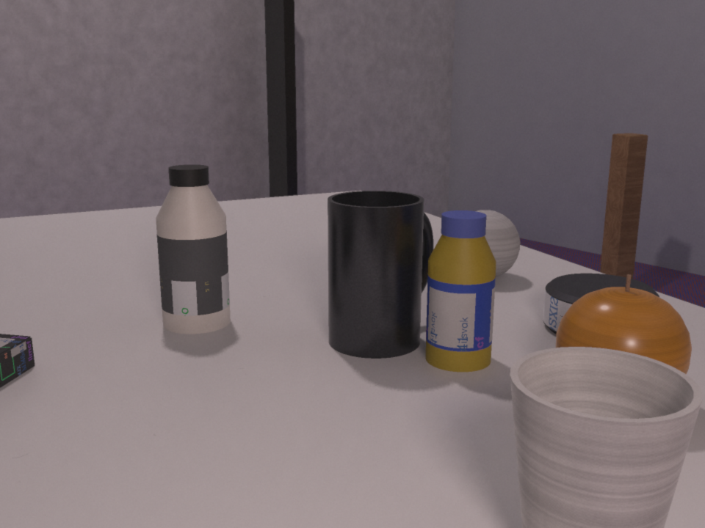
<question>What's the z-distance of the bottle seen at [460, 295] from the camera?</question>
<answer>19.5 inches</answer>
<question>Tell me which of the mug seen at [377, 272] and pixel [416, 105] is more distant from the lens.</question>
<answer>pixel [416, 105]</answer>
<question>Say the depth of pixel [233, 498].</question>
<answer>14.3 inches</answer>
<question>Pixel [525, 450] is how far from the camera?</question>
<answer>11.5 inches</answer>
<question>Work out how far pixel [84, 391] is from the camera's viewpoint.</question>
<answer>18.8 inches</answer>
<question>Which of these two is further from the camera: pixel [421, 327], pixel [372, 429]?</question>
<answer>pixel [421, 327]</answer>
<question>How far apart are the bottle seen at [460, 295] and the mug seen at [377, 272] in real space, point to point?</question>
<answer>2.4 inches</answer>
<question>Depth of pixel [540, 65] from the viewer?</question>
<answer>160.6 inches</answer>
